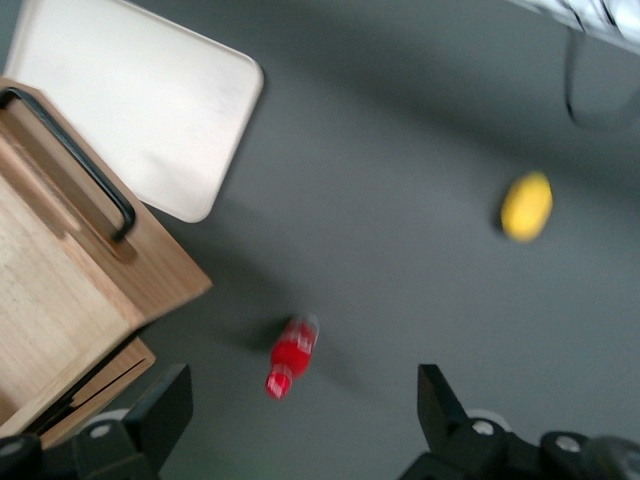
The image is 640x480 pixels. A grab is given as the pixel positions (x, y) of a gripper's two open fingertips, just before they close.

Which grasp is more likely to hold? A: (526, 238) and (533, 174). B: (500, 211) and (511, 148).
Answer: A

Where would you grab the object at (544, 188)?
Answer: [[498, 190], [549, 222]]

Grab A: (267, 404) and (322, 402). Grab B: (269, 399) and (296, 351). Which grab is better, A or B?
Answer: B

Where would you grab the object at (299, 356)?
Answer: [[254, 378], [309, 374]]

